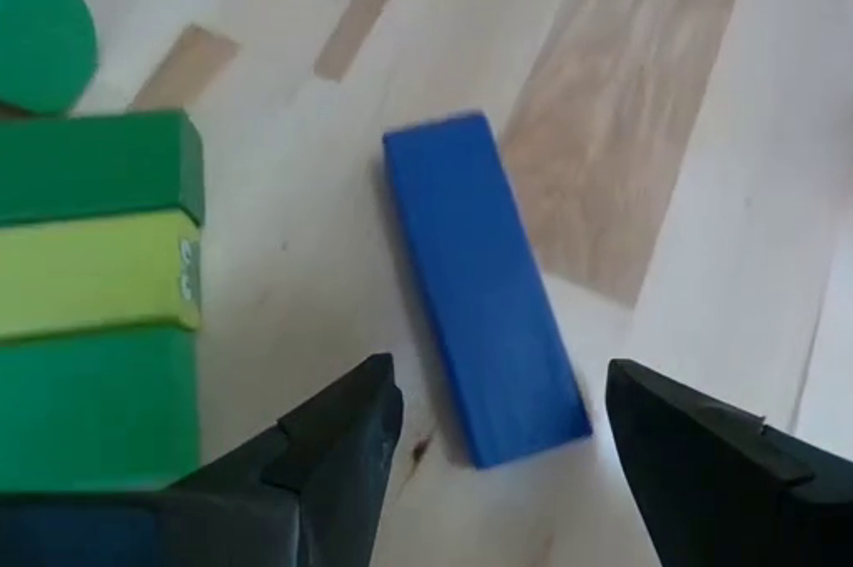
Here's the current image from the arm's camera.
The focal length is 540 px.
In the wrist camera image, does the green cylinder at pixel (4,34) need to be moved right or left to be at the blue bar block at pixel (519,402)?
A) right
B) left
A

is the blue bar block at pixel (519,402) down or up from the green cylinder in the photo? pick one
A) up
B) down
B

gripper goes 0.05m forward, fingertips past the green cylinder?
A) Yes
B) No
A

